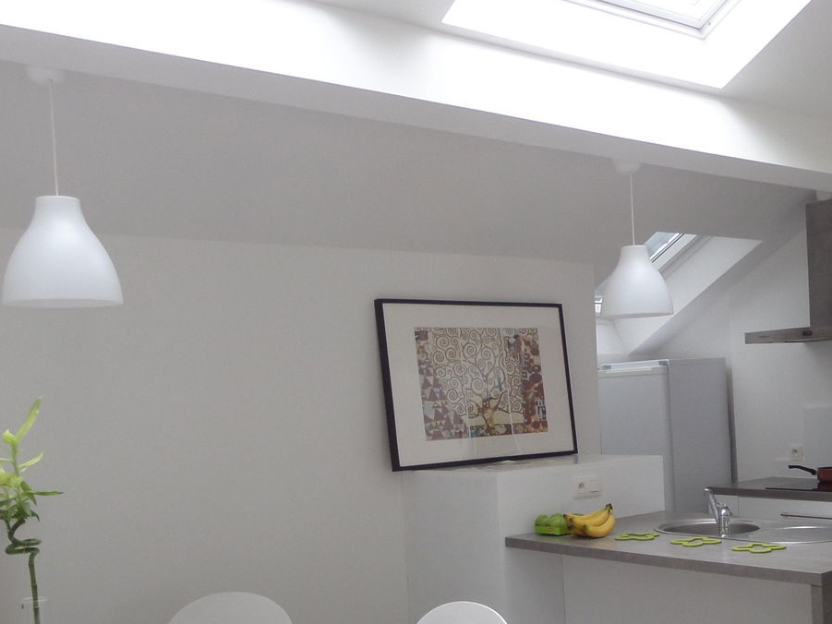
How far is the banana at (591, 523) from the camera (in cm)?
404.9
